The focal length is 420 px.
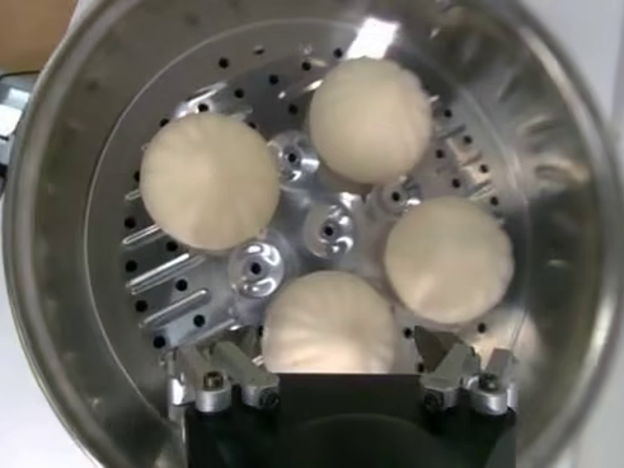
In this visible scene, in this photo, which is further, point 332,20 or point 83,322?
point 332,20

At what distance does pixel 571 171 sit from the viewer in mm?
231

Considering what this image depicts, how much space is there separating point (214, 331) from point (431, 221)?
137mm

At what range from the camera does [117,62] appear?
21.1cm

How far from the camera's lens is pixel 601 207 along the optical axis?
0.22m

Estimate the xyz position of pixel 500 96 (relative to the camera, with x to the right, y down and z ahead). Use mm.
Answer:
(116, -85, 257)

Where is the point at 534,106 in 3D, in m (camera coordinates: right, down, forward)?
(0.129, -0.074, 0.243)

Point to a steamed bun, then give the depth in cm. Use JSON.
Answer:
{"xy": [329, 321], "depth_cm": 24.0}

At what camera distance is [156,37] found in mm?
226

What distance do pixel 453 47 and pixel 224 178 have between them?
16.5cm

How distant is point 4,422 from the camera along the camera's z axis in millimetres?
345

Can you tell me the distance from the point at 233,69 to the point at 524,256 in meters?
0.21

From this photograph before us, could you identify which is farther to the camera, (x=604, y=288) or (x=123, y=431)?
(x=604, y=288)

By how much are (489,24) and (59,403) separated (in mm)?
281

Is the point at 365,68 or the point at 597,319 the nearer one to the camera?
the point at 597,319

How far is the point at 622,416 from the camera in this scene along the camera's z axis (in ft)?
1.35

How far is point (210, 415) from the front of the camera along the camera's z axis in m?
0.14

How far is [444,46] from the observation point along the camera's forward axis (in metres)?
0.26
